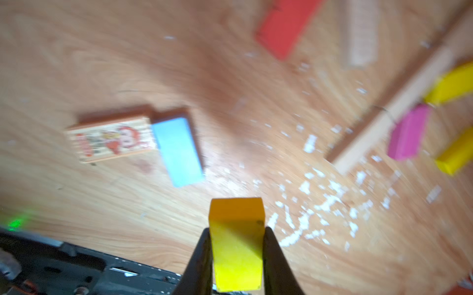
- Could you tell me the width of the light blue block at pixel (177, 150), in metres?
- 0.031 metres.
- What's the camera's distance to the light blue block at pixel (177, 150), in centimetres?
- 14.7 centimetres.
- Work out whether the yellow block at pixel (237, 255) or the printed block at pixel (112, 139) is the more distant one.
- The printed block.
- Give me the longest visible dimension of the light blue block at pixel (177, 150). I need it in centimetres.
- 6.1 centimetres.
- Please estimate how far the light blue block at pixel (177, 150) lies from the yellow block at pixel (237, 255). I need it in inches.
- 3.7 inches.
